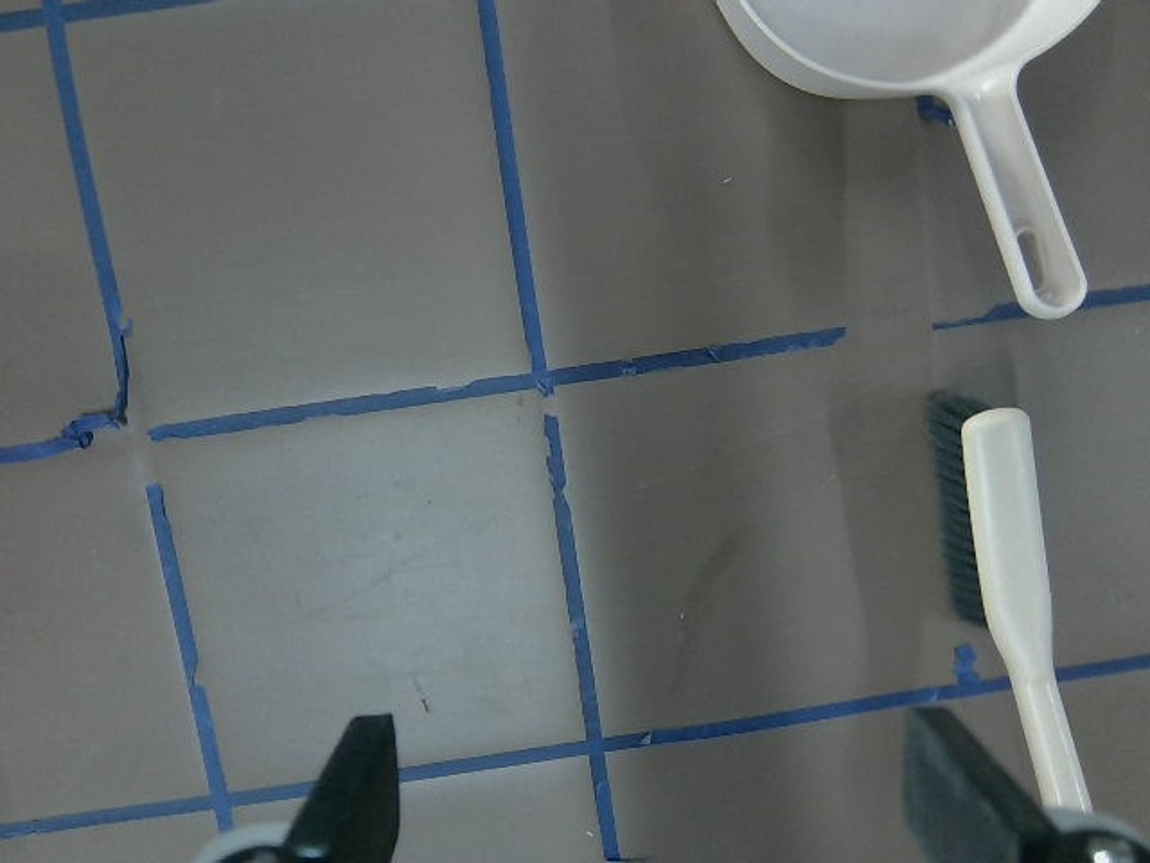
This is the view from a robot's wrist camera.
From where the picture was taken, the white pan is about 47.7 cm away.
